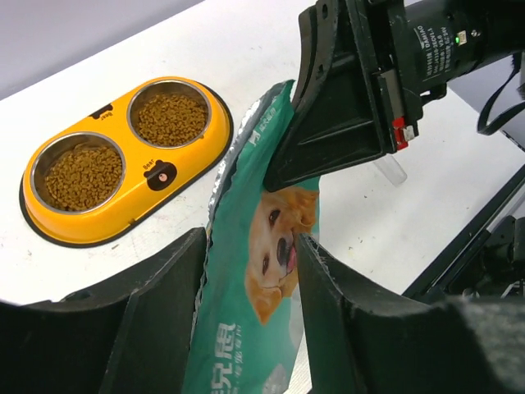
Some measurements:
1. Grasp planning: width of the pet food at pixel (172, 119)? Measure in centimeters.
11.8 cm.
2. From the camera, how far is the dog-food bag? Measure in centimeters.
21.5 cm.
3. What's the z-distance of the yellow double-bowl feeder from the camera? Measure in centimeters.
49.5 cm.
